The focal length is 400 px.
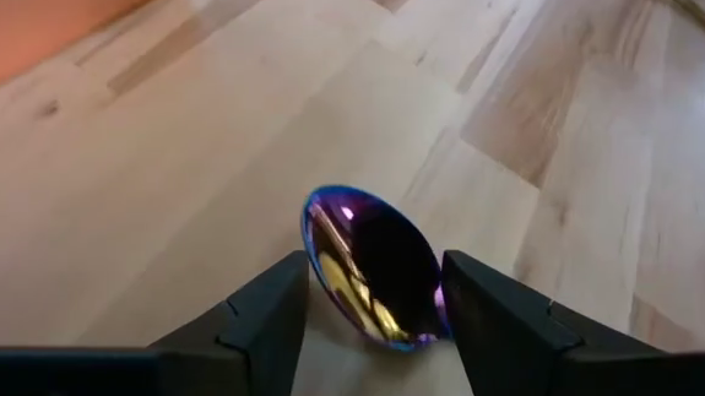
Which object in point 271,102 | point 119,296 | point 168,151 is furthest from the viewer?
point 271,102

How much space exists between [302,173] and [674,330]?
14.2cm

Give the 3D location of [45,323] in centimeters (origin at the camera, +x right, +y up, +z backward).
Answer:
(-7.0, -2.9, -8.8)

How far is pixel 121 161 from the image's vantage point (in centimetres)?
11.2

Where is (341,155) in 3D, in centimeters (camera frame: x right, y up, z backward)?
(-0.4, 1.5, -13.5)

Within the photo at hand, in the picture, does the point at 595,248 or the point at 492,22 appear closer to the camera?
the point at 595,248

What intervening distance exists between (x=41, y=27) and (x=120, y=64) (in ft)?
0.071

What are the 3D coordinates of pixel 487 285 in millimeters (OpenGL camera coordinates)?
(28, -18, -82)

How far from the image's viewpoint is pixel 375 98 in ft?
0.499

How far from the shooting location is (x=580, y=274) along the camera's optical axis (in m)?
0.140

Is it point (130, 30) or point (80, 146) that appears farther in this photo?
point (130, 30)

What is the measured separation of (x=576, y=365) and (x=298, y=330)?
0.184ft

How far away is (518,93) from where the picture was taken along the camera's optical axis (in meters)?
0.179

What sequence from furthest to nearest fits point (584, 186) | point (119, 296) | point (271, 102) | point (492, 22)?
point (492, 22) → point (584, 186) → point (271, 102) → point (119, 296)

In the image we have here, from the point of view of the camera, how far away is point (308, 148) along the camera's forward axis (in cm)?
13.2

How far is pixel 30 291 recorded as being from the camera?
90 mm

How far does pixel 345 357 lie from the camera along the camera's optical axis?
4.10 inches

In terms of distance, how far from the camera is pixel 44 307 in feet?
0.294

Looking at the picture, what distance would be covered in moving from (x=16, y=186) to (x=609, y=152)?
217mm

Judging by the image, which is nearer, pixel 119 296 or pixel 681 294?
pixel 119 296

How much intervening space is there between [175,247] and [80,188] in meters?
0.030

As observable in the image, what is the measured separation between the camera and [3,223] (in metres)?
0.095

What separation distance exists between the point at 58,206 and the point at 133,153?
0.93 inches
